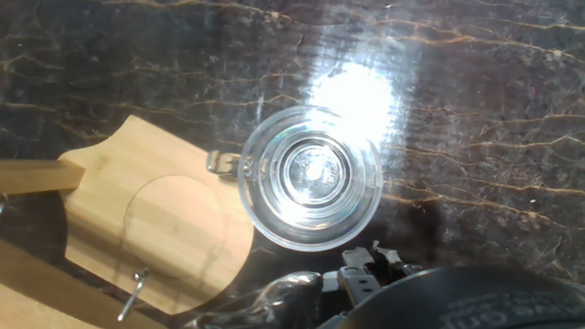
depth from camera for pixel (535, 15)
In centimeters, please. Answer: 37.4cm
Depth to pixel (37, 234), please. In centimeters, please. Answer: 40.3cm
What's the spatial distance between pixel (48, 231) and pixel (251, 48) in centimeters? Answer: 26.3cm
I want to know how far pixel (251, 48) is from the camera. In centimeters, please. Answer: 39.1cm
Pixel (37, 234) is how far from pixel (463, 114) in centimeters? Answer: 41.9cm
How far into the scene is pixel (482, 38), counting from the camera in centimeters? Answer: 37.7cm
